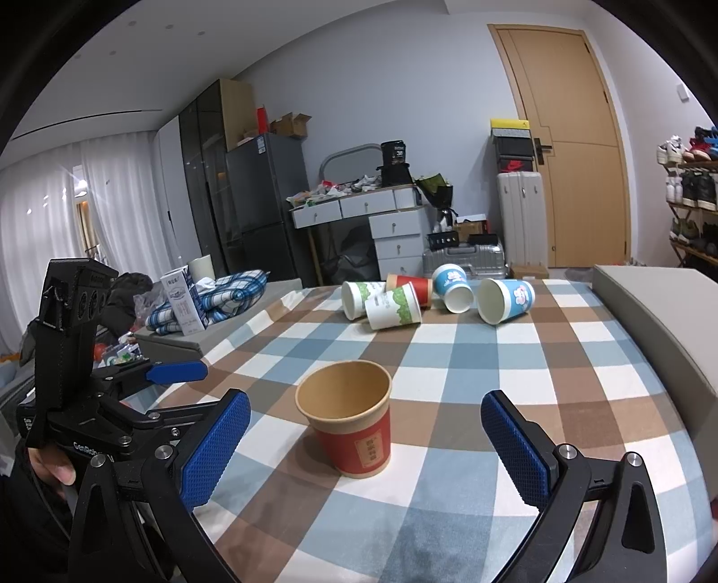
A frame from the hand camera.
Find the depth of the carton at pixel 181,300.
Roughly 444 mm from the viewpoint.
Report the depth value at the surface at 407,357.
Roughly 369 mm.
